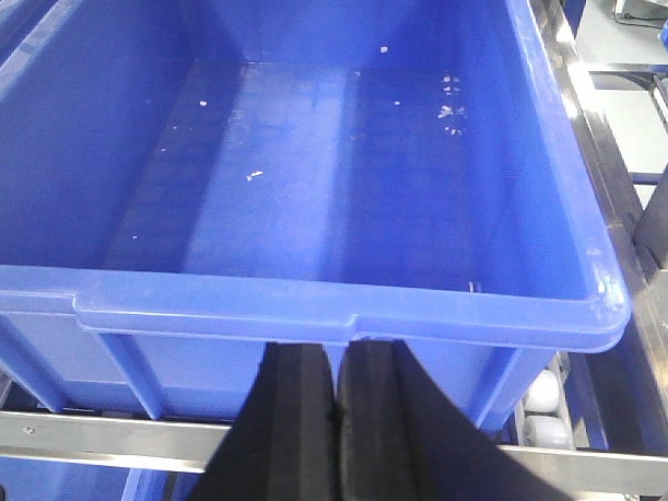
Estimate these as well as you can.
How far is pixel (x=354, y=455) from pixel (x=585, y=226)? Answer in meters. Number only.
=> 0.214
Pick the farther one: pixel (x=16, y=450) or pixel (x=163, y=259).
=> pixel (x=163, y=259)
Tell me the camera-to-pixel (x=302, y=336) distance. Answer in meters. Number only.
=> 0.233
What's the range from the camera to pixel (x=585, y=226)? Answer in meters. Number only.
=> 0.257
